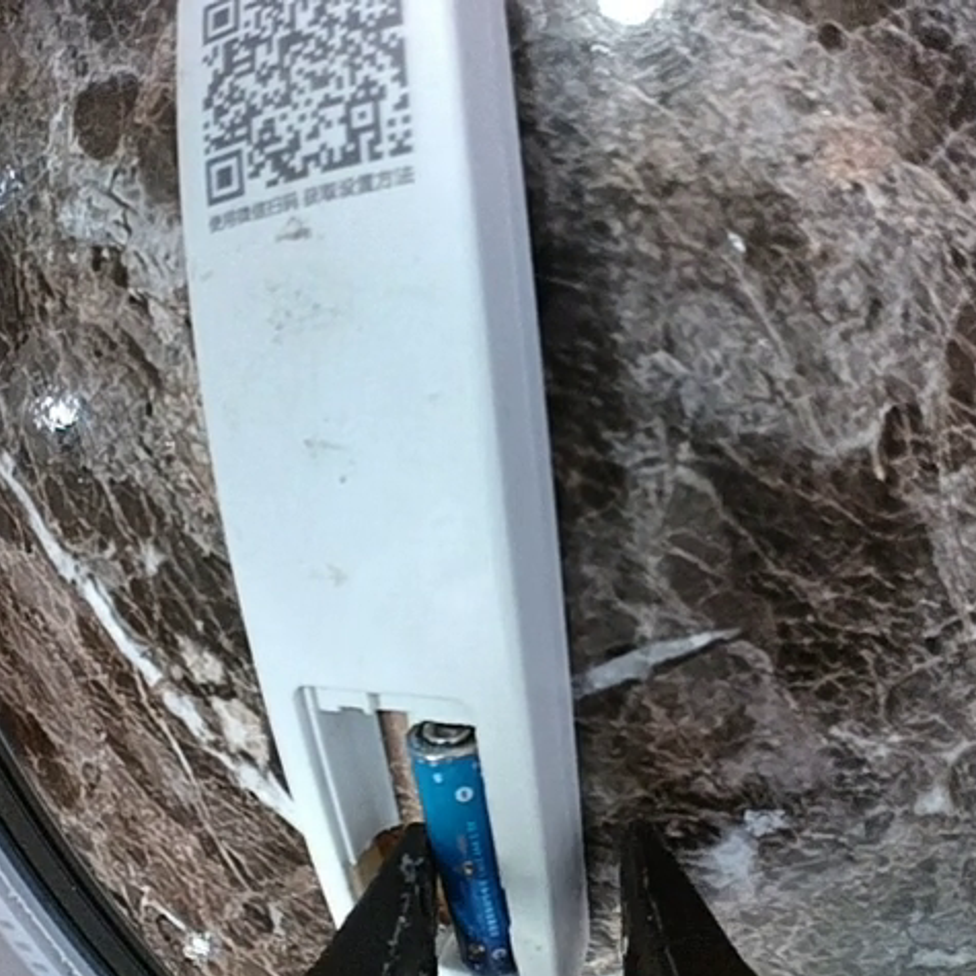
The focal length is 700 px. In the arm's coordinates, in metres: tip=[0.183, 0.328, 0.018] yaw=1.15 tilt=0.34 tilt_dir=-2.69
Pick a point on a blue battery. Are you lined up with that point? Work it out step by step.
Blue battery: pixel (444, 751)
Spot straight below the gripper: (529, 852)
Offset right in the picture ≈ -0.006 m
Offset up in the picture ≈ 0.026 m
Picture right, in the arm's axes = (cos(yaw), sin(yaw)) = (cos(1.15), sin(1.15)) = (0.408, 0.913)
Picture up, in the arm's axes = (-sin(yaw), cos(yaw)) = (-0.913, 0.408)
Move = offset right · picture right + offset up · picture up = -0.006 · (0.408, 0.913) + 0.026 · (-0.913, 0.408) = (-0.026, 0.005) m
New position = tip + move = (0.183, 0.328) + (-0.026, 0.005) = (0.157, 0.333) m
Length of the move = √((-0.026)² + 0.005²) = 0.026 m
Lined up (within 0.02 m)? 0.026 ≥ 0.02, so no
